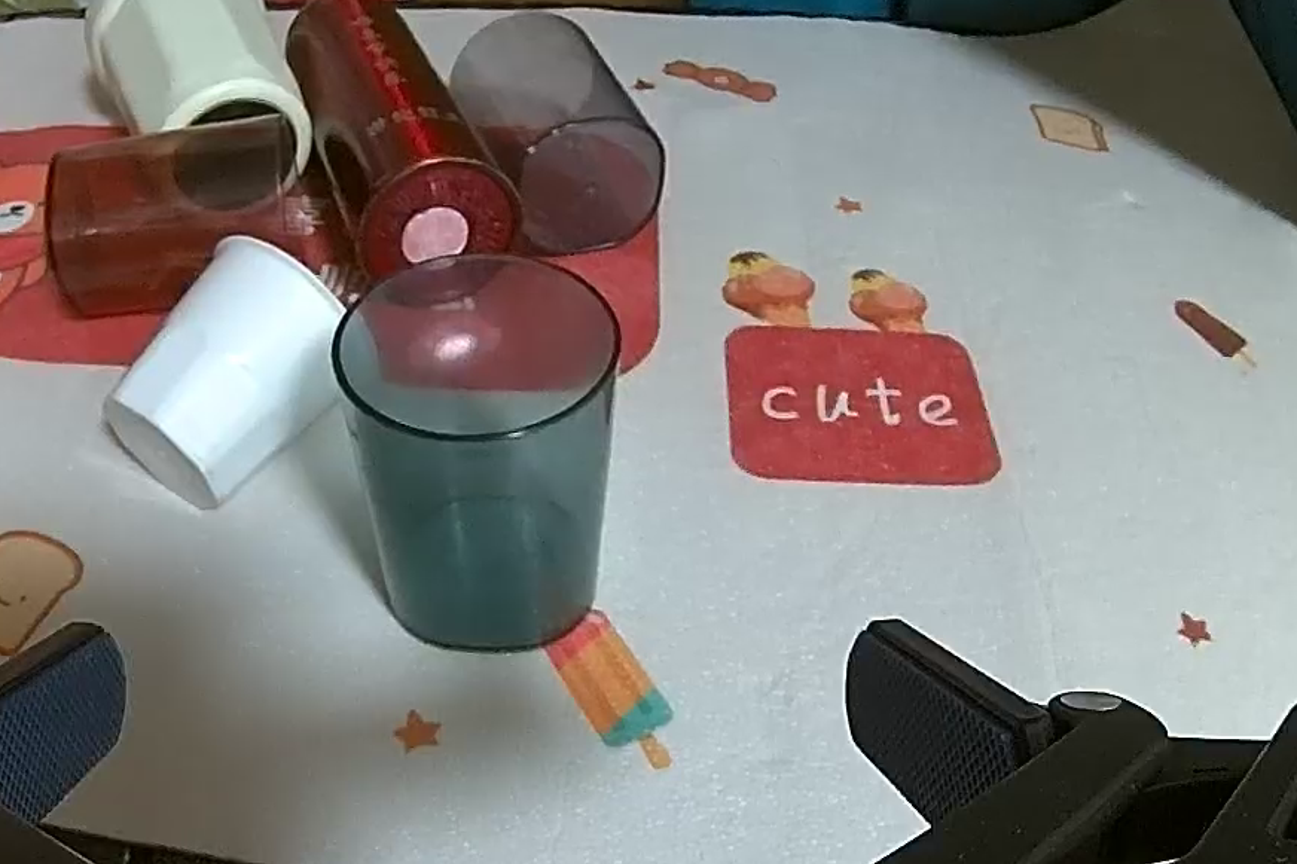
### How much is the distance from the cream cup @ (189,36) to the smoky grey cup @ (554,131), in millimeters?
Around 167mm, point to point.

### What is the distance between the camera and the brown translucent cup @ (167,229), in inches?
Approximately 15.0in.

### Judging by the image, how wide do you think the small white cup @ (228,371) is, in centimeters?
About 5.5cm, judging by the image.

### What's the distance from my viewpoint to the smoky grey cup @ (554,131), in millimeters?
That's 400mm.

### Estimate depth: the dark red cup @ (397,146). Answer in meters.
It's 0.393m away.

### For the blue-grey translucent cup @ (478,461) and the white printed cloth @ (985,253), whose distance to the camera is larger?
I think the white printed cloth.

